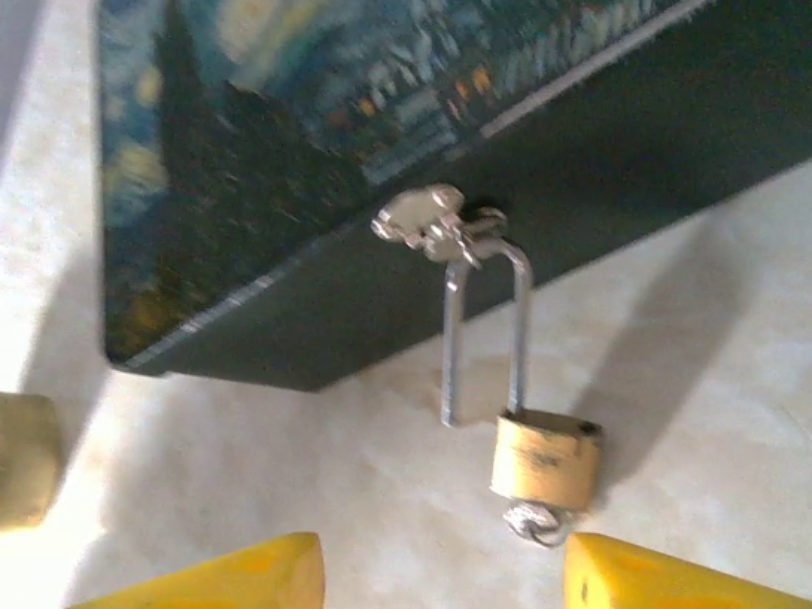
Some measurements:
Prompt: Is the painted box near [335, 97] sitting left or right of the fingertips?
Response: left

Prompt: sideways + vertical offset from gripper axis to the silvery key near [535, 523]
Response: right: 3.0 centimetres and down: 6.0 centimetres

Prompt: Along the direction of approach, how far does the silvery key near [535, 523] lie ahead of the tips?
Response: 7.2 centimetres

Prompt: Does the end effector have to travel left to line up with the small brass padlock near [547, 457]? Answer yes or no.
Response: no

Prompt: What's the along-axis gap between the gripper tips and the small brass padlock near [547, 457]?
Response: 6.9 centimetres

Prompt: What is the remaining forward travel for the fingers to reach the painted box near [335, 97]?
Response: 9.0 centimetres

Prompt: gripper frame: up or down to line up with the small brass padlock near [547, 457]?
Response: down

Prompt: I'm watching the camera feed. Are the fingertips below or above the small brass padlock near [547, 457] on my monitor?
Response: below

